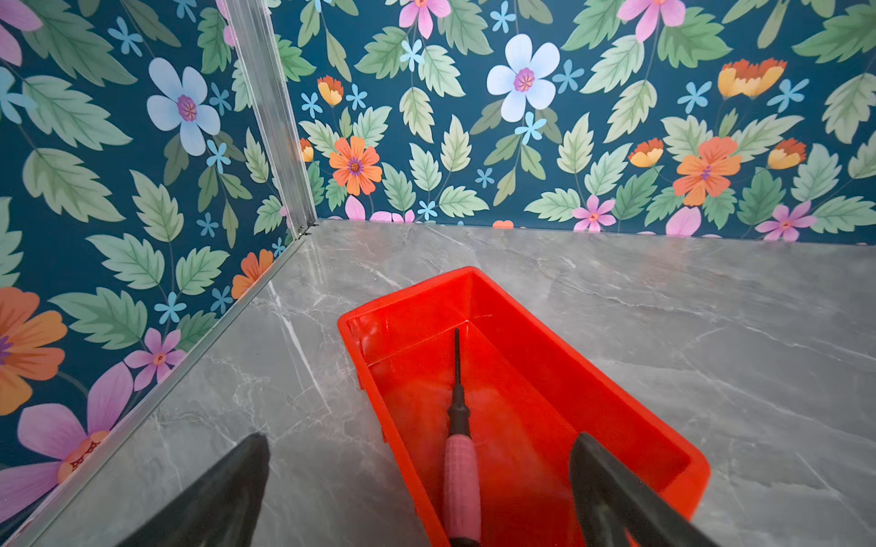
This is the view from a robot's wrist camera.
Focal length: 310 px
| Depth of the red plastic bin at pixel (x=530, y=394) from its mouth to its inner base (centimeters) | 5.7 cm |
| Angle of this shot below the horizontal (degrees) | 35 deg |
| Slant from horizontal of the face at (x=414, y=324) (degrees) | 88 deg |
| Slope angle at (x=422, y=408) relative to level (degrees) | 1 deg |
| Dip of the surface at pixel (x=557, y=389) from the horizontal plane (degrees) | 87 deg |
